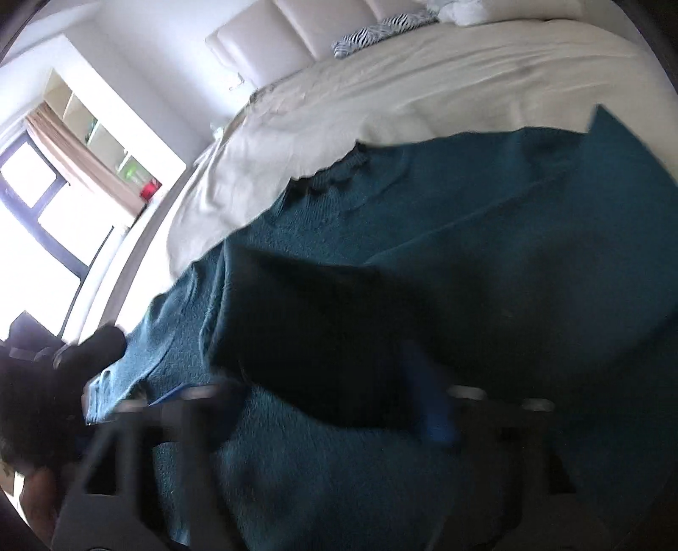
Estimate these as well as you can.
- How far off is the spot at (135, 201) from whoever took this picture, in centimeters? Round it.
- 180 centimeters.
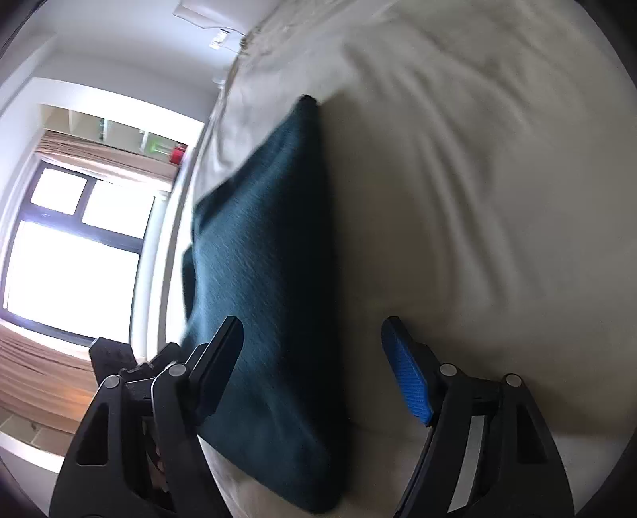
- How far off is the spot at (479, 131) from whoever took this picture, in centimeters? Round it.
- 10 centimeters.
